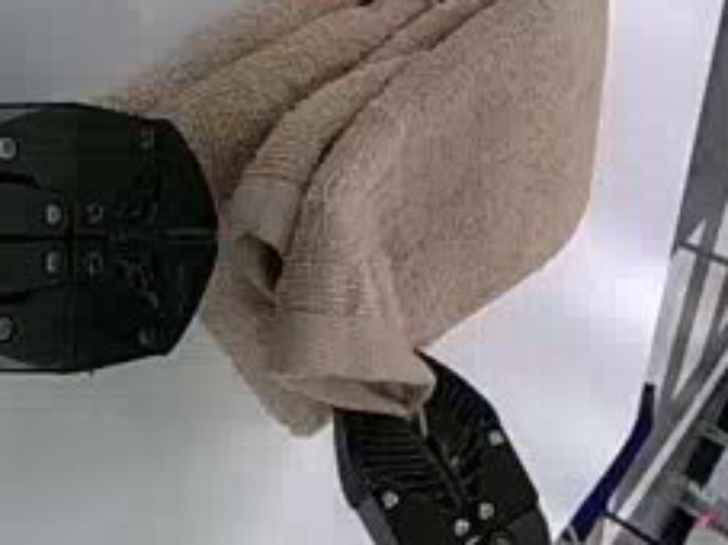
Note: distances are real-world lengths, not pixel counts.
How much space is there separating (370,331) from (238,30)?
0.318ft

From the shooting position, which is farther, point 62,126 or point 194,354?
point 194,354

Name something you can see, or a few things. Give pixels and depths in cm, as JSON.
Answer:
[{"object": "towel", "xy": [476, 158], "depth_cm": 25.0}]

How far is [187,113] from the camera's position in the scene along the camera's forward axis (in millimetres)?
202

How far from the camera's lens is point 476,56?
223 millimetres

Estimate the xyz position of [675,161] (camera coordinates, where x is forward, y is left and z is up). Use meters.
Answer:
(0.567, -0.268, 0.095)

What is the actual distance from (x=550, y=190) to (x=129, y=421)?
187 mm

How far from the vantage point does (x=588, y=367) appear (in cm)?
61.4

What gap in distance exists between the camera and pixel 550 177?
29.1 centimetres

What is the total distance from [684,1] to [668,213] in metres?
0.221

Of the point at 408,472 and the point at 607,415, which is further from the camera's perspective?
the point at 607,415

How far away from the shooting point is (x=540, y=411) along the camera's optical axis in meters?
0.567

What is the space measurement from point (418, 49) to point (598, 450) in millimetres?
659

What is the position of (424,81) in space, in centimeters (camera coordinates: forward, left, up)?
(21.5, -2.0, 6.0)

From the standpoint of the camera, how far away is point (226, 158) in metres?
0.211

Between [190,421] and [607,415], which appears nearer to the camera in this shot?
[190,421]

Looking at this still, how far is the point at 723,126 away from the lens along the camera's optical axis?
3418 millimetres

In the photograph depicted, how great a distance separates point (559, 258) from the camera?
0.458 m
